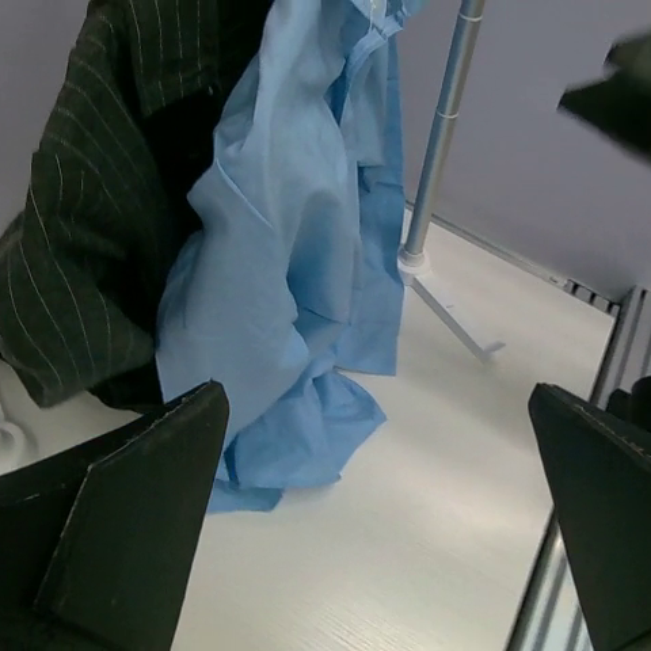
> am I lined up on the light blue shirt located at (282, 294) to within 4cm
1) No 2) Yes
1
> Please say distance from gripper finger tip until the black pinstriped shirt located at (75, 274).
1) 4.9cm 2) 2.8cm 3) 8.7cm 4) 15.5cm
4
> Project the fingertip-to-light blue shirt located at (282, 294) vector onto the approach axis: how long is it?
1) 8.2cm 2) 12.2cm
2
